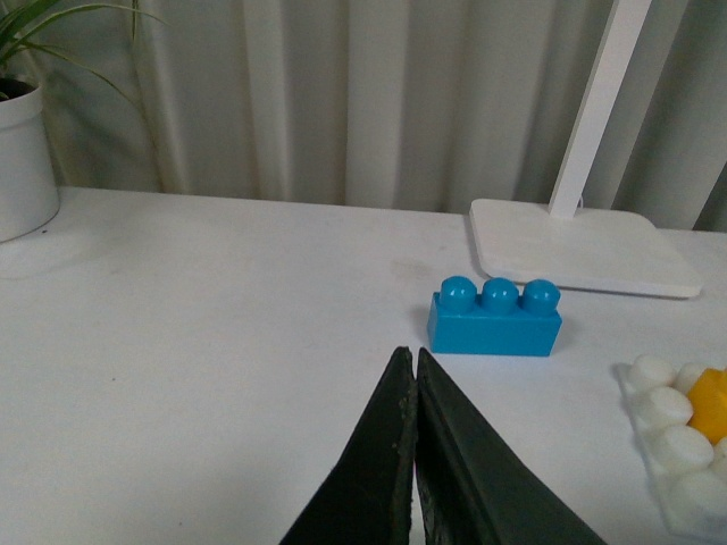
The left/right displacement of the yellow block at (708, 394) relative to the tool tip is 8.3 inches right.
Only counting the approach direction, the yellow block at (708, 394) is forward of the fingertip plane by 5.2 inches.
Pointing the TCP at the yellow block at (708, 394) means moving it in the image down.
